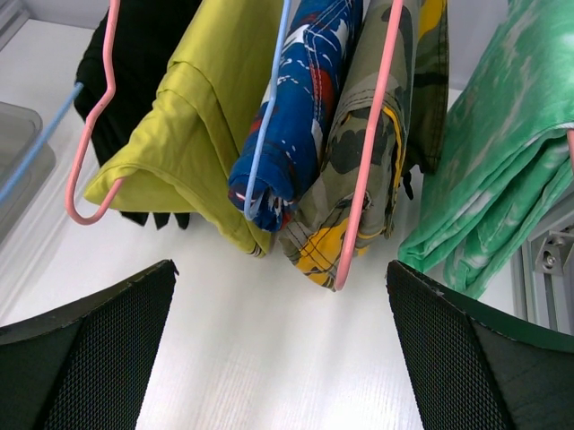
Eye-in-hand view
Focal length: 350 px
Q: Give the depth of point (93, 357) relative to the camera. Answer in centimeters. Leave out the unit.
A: 8.8
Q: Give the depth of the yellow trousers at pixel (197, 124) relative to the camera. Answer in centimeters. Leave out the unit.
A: 26.3
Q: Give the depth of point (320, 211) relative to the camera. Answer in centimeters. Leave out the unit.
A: 22.7
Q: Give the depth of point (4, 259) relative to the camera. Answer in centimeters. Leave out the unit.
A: 51.6
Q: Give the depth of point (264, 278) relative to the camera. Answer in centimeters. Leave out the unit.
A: 48.3
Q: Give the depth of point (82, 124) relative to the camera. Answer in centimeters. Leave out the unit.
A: 62.2
